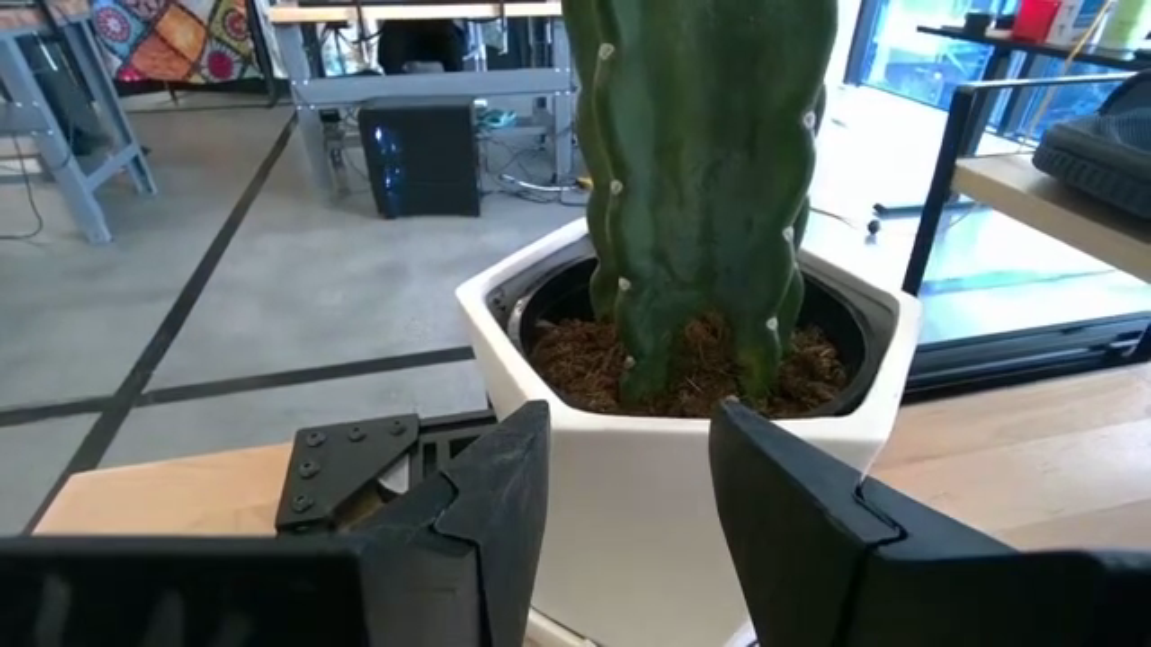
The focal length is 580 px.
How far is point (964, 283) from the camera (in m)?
1.986
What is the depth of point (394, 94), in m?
2.558
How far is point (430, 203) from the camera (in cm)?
262.3
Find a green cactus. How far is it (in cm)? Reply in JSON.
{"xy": [702, 69], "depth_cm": 12.8}
